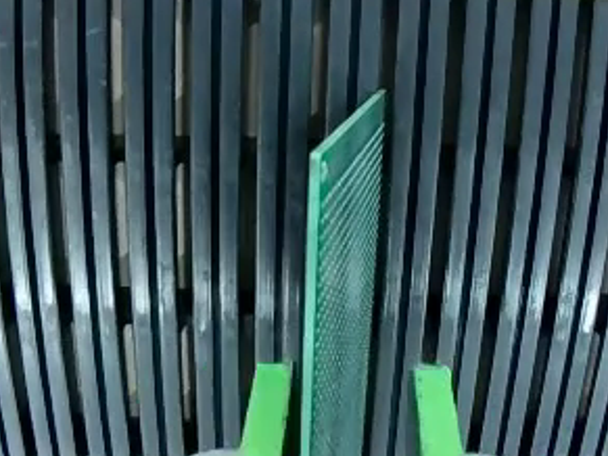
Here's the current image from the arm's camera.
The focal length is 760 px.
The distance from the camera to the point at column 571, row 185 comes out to 17.9 centimeters.
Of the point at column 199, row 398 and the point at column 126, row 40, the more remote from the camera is the point at column 199, row 398.
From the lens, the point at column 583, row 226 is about 17.7 centimeters away.
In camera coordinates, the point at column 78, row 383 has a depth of 19.8 centimeters.
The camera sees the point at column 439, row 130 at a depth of 17.1 centimeters.
